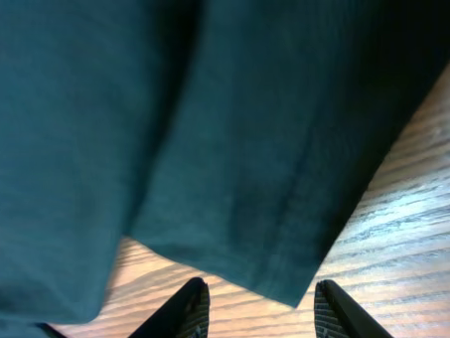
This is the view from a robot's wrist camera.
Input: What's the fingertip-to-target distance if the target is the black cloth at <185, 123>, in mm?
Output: 55 mm
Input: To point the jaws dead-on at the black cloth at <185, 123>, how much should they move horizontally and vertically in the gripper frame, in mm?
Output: 22 mm to the left / 47 mm up
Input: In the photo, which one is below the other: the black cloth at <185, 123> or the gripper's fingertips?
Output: the gripper's fingertips
